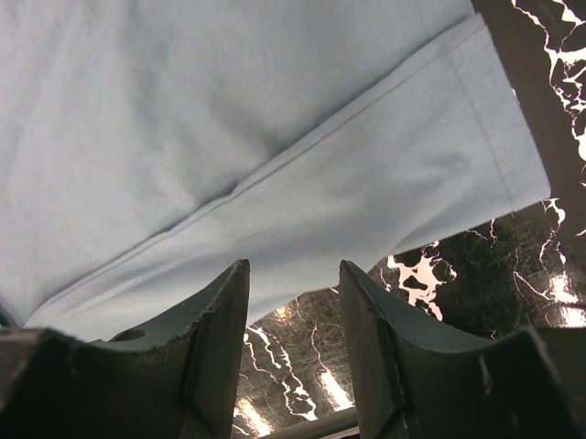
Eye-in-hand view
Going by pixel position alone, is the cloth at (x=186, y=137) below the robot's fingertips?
no
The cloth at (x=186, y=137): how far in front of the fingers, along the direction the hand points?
roughly 4in
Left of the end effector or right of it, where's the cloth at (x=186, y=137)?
left
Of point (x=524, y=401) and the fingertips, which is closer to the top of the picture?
the fingertips
